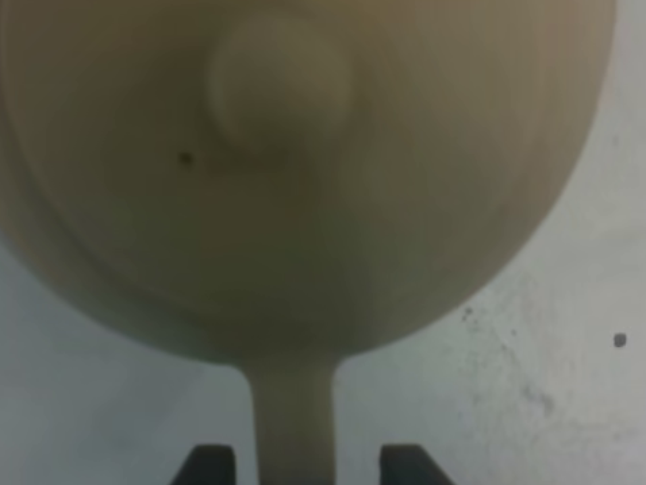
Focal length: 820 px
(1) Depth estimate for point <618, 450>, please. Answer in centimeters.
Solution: 18.9 cm.
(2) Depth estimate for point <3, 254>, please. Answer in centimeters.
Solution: 16.8 cm.
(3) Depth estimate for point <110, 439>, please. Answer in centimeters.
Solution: 18.4 cm.
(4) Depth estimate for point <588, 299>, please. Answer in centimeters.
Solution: 17.6 cm.
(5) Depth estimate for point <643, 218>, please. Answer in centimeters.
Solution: 17.0 cm.
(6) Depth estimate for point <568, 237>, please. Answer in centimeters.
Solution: 17.1 cm.
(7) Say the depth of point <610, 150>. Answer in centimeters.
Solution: 16.5 cm.
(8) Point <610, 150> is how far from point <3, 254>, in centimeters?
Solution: 12.4 cm.
